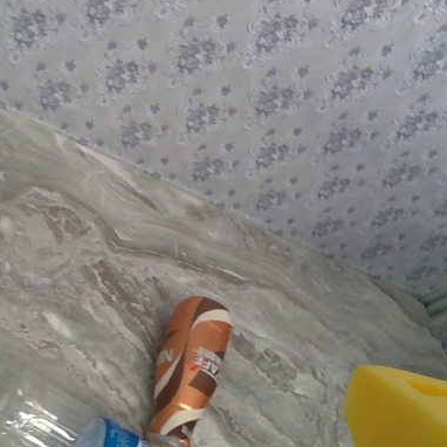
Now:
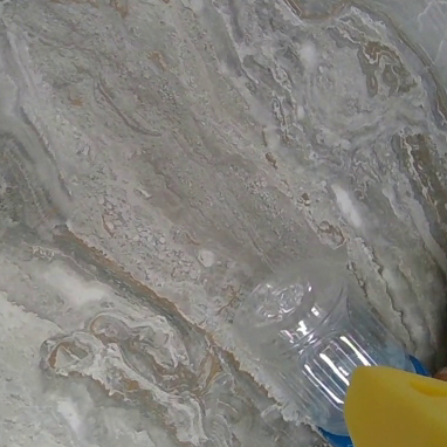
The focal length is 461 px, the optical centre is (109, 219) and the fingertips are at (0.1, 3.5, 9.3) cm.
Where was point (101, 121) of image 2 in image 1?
out of view
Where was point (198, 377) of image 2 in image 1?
out of view
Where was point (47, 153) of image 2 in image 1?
out of view
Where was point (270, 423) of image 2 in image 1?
out of view
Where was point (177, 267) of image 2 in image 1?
out of view
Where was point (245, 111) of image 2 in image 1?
out of view
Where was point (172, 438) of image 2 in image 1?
out of view
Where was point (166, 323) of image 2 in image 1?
out of view
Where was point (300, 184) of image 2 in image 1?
[17, 318]
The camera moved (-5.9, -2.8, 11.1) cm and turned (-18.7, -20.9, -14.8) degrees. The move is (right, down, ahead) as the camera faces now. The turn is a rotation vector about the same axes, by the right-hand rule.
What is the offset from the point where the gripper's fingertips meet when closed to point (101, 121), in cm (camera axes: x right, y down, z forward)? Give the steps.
Same point in image 1: out of view, so can't triangulate
Depth by eye ≈ 27.0 cm
Right of the camera = (x − centre x) × depth / focal length = (101 − 109) × 27.0 / 461 = -0.5 cm
Down from the camera = (y − centre y) × depth / focal length = (121 − 219) × 27.0 / 461 = -5.7 cm
Offset = (right, down, depth) − fingertips = (-0.5, -5.7, 27.0) − (0.1, 3.5, 9.3) = (-0.6, -9.2, 17.7) cm
Would the fingertips close on that exact spot? no
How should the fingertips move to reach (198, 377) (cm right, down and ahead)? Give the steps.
Same point in image 1: out of view, so can't triangulate
Depth by eye ≈ 25.7 cm
Right of the camera = (x − centre x) × depth / focal length = (198 − 109) × 25.7 / 461 = 5.0 cm
Down from the camera = (y − centre y) × depth / focal length = (377 − 219) × 25.7 / 461 = 8.8 cm
Offset = (right, down, depth) − fingertips = (5.0, 8.8, 25.7) − (0.1, 3.5, 9.3) = (4.9, 5.3, 16.4) cm
Would the fingertips close on that exact spot? no
